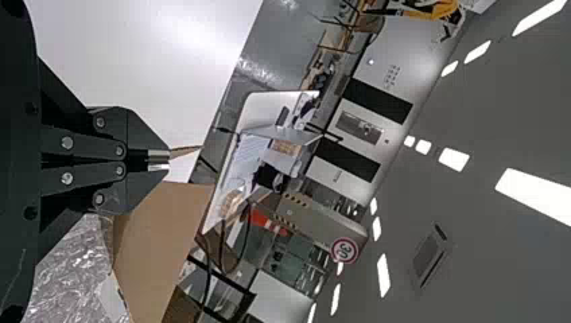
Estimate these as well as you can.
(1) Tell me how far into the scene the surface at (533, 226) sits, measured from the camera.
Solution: 2.42 metres
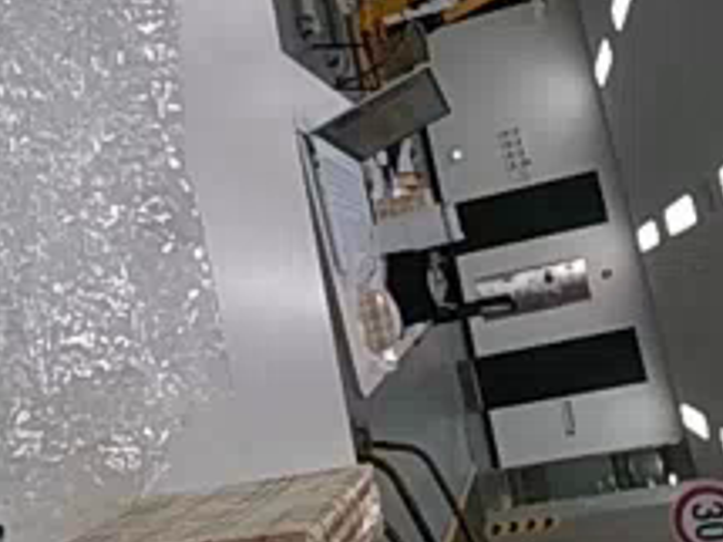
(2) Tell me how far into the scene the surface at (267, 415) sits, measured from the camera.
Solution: 0.51 metres
